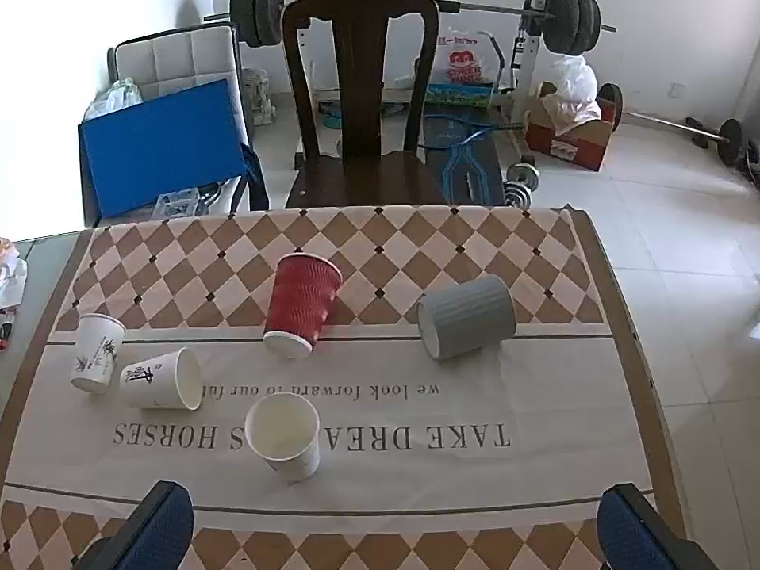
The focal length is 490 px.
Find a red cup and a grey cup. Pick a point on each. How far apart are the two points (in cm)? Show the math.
Red cup: at (307, 282), depth ≈ 58.5 cm
Grey cup: at (474, 314), depth ≈ 56.0 cm
Difference across the image ≈ 20.2 cm
Depth difference = 58.5 − 56.0 = 2.5 cm
Total distance = √(difference across the image² + depth difference²) = √(20.2² + 2.5²) = 20.4 cm
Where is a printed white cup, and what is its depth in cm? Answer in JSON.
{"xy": [100, 335], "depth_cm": 55.2}
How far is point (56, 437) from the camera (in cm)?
53.1
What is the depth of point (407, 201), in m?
1.295
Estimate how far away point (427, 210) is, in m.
0.771
